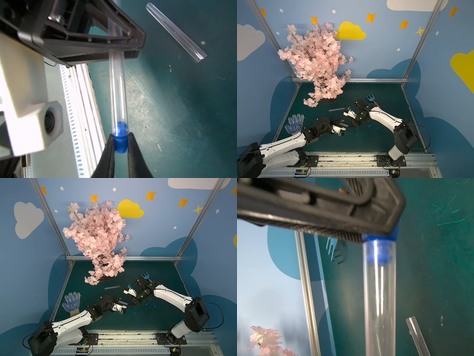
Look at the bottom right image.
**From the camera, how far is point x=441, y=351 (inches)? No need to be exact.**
6 inches

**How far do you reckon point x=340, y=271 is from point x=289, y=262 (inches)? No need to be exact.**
10 inches

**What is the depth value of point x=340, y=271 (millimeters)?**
447 millimeters

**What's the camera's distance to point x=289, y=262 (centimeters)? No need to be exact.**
60 centimeters

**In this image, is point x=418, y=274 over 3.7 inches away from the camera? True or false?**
true

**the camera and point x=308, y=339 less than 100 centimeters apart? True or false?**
true

